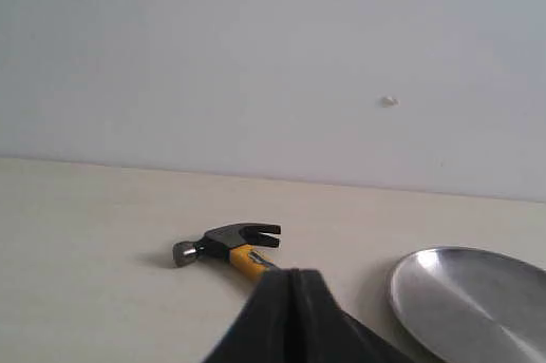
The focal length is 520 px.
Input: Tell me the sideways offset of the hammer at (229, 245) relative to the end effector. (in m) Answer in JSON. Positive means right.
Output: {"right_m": -0.060}
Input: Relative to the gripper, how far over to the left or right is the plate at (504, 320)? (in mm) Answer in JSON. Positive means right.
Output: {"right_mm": 193}
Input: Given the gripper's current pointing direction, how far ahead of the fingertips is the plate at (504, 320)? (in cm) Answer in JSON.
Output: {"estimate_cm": 29.5}
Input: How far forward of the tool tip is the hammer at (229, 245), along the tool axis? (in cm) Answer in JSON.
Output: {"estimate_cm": 35.0}
